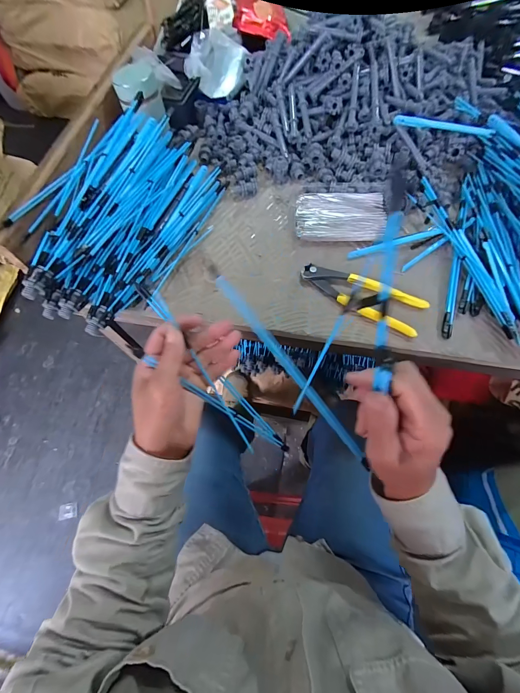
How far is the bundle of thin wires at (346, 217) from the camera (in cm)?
46.4
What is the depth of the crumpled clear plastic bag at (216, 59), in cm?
54.3
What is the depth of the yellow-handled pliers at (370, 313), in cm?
41.2
